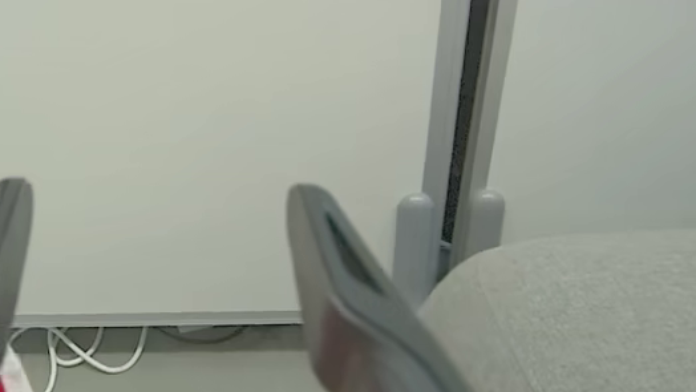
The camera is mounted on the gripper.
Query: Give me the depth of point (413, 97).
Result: 747mm
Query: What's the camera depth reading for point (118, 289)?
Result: 788mm
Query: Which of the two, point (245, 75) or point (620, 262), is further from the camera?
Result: point (245, 75)
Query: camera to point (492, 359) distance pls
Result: 421mm
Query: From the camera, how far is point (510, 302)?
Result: 454mm
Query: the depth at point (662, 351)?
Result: 389mm
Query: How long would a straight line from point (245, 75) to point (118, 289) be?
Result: 321mm
